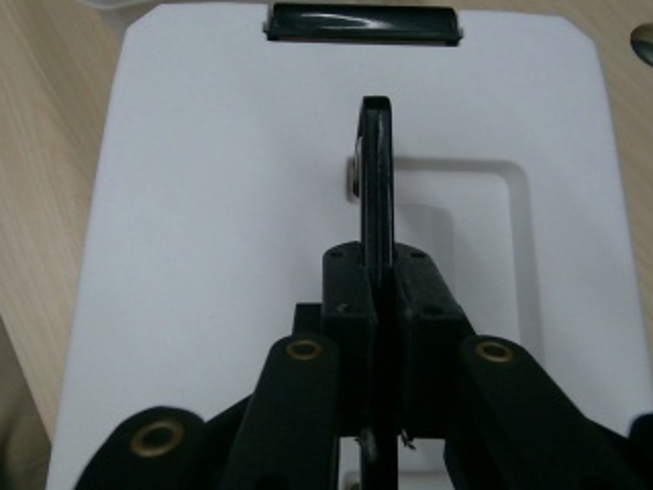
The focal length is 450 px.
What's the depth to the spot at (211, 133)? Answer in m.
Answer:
0.176 metres.
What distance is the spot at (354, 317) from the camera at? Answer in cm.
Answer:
7.6 centimetres.
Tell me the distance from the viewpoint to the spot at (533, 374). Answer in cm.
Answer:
6.5 centimetres.
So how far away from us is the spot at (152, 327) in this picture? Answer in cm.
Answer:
15.4 centimetres.
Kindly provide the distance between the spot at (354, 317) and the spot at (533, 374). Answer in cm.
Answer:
2.9 centimetres.
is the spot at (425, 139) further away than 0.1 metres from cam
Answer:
Yep.
